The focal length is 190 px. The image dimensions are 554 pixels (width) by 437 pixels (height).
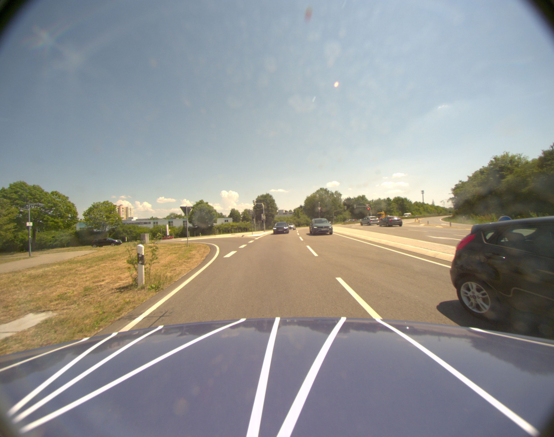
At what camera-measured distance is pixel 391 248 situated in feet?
30.8

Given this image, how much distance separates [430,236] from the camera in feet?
12.3

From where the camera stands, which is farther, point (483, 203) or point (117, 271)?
point (483, 203)

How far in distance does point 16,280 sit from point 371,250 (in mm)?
13834

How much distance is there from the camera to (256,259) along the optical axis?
8.18 meters

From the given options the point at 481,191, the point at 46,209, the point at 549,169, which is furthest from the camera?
the point at 46,209

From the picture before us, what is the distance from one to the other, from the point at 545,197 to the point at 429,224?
10.7 meters

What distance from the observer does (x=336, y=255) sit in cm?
837

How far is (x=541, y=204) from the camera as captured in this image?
24.0 meters

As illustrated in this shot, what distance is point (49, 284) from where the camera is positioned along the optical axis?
233 inches

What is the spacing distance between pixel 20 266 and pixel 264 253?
12793mm

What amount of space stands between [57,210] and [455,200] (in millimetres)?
87318

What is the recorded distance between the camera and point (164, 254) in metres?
11.4

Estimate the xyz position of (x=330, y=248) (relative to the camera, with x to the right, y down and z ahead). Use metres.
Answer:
(2.78, 1.49, 10.29)

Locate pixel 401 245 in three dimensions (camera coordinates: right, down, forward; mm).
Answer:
(6212, 1251, 9755)

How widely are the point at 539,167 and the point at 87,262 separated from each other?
138ft

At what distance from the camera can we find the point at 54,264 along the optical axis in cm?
1009

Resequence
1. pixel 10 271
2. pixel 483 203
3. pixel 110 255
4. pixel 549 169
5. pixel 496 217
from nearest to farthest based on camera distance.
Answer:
pixel 10 271 → pixel 110 255 → pixel 549 169 → pixel 496 217 → pixel 483 203

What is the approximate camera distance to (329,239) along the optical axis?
1517cm

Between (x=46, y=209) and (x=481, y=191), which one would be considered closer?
(x=481, y=191)

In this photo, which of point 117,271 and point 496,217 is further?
point 496,217

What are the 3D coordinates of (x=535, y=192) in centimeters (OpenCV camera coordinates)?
(3075, -339, 2320)

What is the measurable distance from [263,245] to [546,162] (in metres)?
33.3
